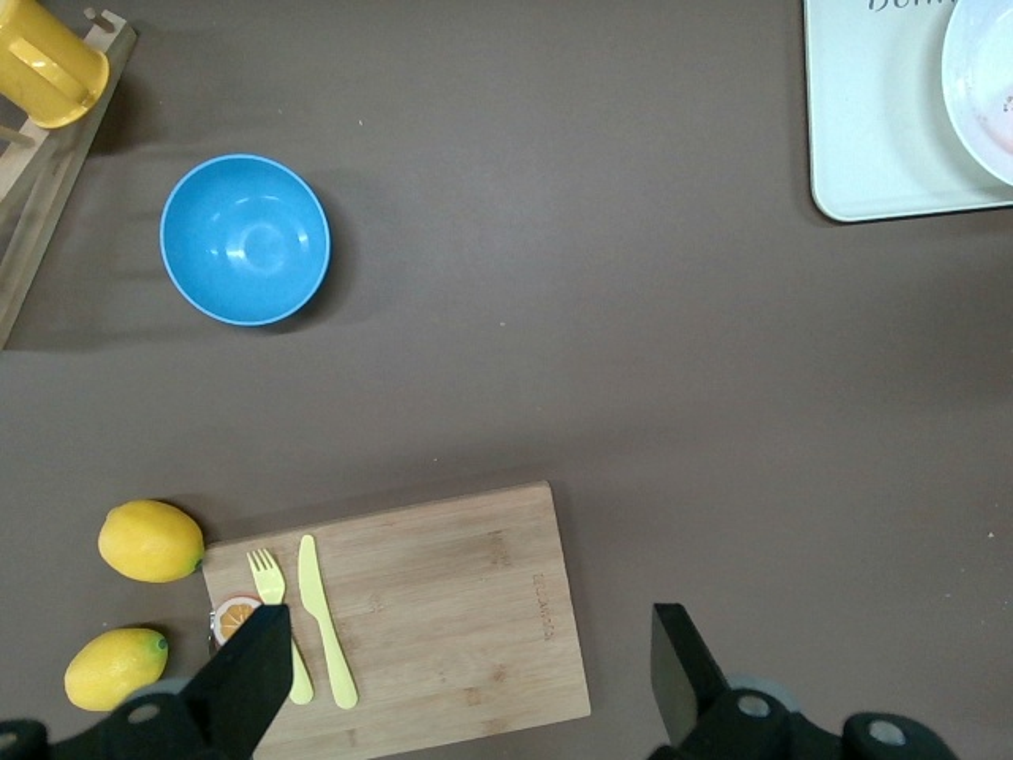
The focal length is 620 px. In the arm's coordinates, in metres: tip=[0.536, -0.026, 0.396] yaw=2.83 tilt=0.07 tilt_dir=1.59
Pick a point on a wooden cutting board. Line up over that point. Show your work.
Wooden cutting board: pixel (448, 592)
Where the gripper would land: (490, 387)
Gap right in the image ≈ -0.043 m
Gap up in the image ≈ -0.189 m
Image right, in the arm's axes = (cos(yaw), sin(yaw)) = (cos(2.83), sin(2.83)) = (-0.952, 0.307)
Image up, in the arm's axes = (-sin(yaw), cos(yaw)) = (-0.307, -0.952)
Move = gap right × image right + gap up × image up = -0.043 × (-0.952, 0.307) + (-0.189) × (-0.307, -0.952) = (0.099, 0.167) m
Target = tip + move = (0.536, -0.026) + (0.099, 0.167) = (0.635, 0.141) m
Length of the move = √(0.099² + 0.167²) = 0.194 m
Lined up before the move (within 0.02 m)? 0.194 ≥ 0.02, so no
